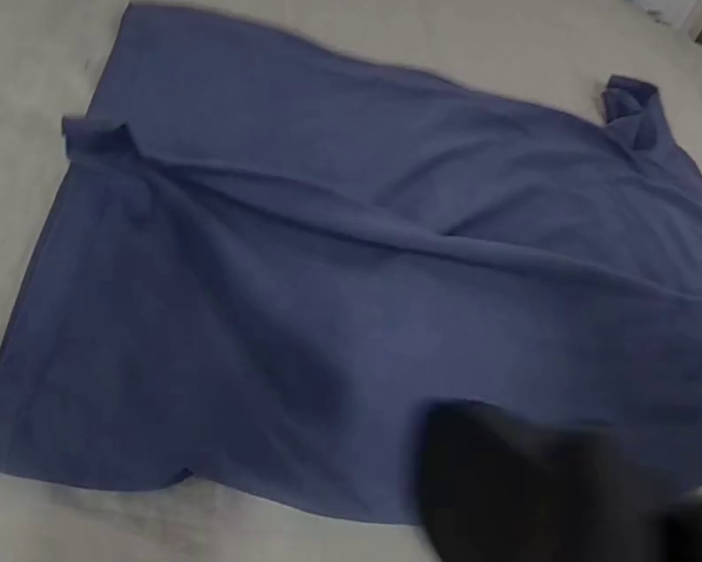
Query: Is it more than 0.47m from the camera to the point at [454, 248]?
(A) Yes
(B) No
Result: (B)
Query: In this image, is the point at [593, 347] over 0.5m away from the camera?
(A) No
(B) Yes
Result: (A)
Query: I'd like to know which is nearer the camera: the point at [87, 140] or the point at [177, 12].
(A) the point at [177, 12]
(B) the point at [87, 140]
Result: (B)
Query: Estimate depth: the point at [339, 261].
(A) 0.256m
(B) 0.465m
Result: (A)
Query: How far from the camera would you say the point at [414, 315] is?
(A) 0.260m
(B) 0.415m
Result: (A)
Query: Report the depth value at the point at [309, 42].
(A) 0.245m
(B) 0.348m
(C) 0.122m
(D) 0.173m
Result: (B)
